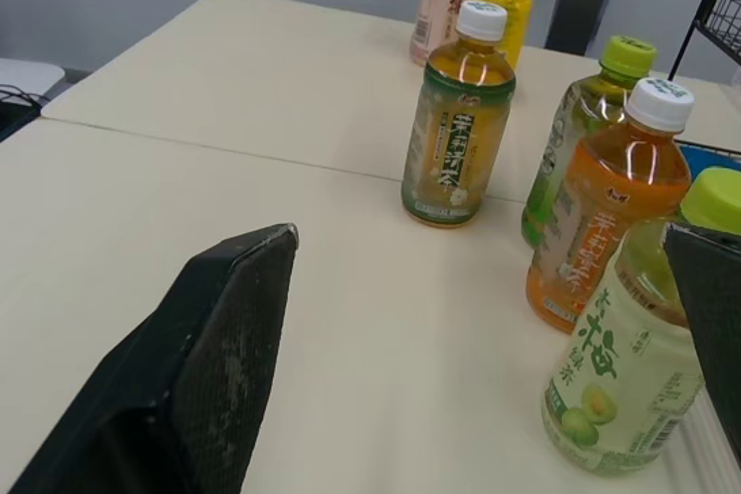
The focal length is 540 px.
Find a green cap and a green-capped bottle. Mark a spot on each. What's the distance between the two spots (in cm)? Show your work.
Green cap: at (629, 56), depth ≈ 31.3 cm
Green-capped bottle: at (592, 103), depth ≈ 33.0 cm
Difference across the image ≈ 3.0 cm
Depth difference = 33.0 − 31.3 = 1.7 cm
Distance = √(difference across the image² + depth difference²) = √(3.0² + 1.7²) = 3.4 cm
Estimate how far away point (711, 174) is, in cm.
19.9
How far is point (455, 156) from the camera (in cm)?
34.8
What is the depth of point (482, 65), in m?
0.325
